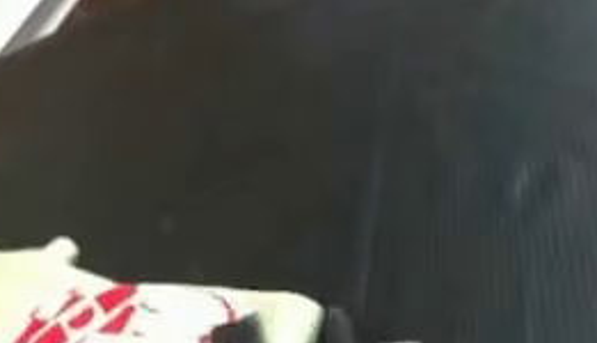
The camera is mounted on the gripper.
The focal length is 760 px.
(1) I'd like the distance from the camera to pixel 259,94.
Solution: Around 36.9 centimetres.
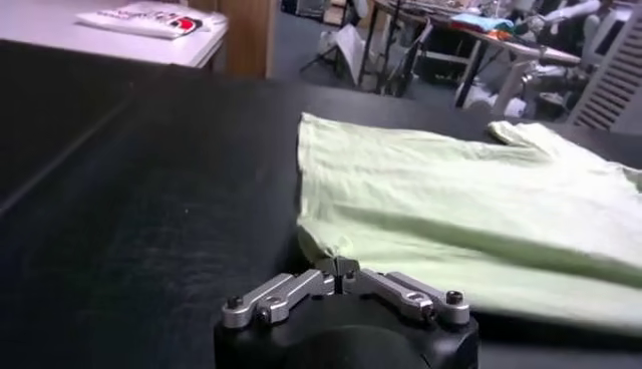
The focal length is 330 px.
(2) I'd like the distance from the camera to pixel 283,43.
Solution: Around 407.2 centimetres.
